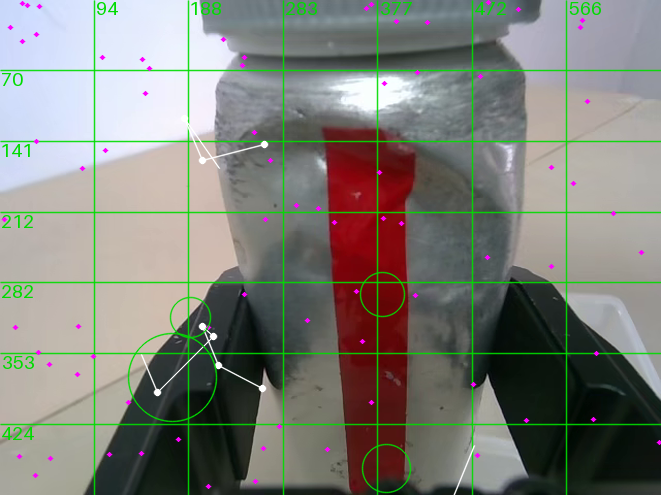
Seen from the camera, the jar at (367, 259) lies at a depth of 6.1 centimetres.
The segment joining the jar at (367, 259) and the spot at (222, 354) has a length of 2.7 centimetres.
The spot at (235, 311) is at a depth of 7.3 centimetres.
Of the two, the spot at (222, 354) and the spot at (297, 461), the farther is the spot at (297, 461).
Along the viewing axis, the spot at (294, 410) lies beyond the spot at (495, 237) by 2.1 centimetres.
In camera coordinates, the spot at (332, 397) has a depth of 7.6 centimetres.
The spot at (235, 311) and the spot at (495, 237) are 4.6 centimetres apart.
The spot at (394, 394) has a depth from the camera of 7.4 centimetres.
